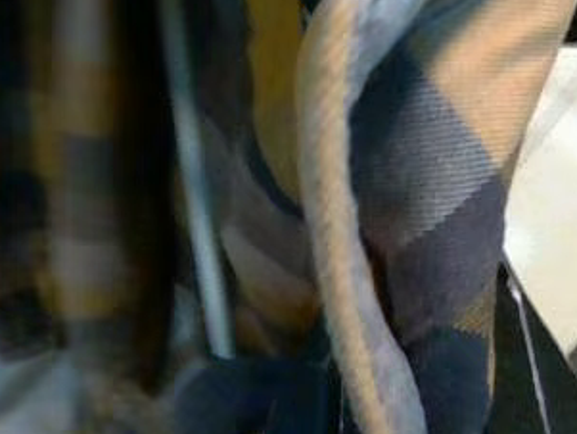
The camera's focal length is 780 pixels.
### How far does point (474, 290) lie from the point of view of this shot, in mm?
67 millimetres

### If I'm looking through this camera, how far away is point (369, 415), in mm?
63 millimetres

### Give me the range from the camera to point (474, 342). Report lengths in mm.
68 millimetres

